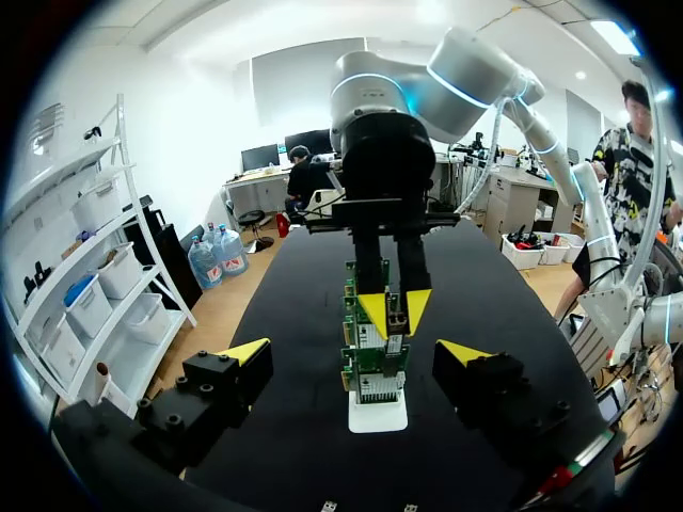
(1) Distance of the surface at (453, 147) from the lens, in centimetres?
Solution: About 218.6 centimetres.
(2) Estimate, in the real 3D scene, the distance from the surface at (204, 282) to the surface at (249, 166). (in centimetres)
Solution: Roughly 195.9 centimetres.
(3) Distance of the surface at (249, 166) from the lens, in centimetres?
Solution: Depth: 287.4 centimetres.
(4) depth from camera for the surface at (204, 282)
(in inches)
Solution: Around 68.4 inches.
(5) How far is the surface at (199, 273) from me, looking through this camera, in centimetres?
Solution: It's about 169.4 centimetres away.
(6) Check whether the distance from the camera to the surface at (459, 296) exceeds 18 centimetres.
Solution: yes
